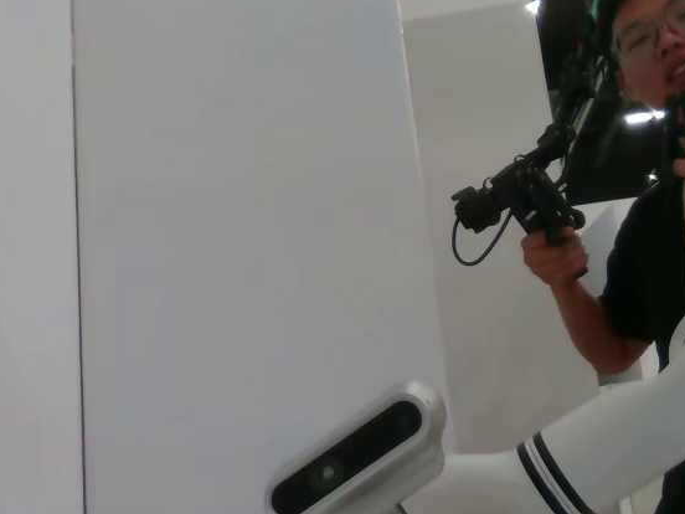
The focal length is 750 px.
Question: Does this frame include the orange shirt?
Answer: No

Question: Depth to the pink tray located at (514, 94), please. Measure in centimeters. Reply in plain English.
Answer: I can't tell, because I don't see any pink tray.

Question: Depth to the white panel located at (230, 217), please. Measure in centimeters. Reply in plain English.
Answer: The depth is 81.6 cm.

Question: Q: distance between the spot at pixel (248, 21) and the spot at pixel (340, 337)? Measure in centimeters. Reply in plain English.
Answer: Looks like 37.4 cm.

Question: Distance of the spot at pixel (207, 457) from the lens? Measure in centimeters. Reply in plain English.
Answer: The spot at pixel (207, 457) sits about 76.7 cm away.

